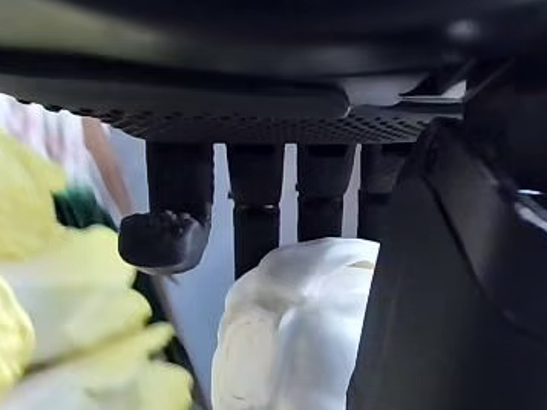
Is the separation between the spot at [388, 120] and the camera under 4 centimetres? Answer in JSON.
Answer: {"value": false}
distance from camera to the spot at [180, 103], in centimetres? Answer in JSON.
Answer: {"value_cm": 6.4}
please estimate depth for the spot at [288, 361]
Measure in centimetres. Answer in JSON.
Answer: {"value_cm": 9.3}
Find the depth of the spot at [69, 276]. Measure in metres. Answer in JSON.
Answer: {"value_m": 0.341}
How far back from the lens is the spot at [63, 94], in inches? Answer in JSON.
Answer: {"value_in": 2.4}
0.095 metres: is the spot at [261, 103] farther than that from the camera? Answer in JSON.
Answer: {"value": false}
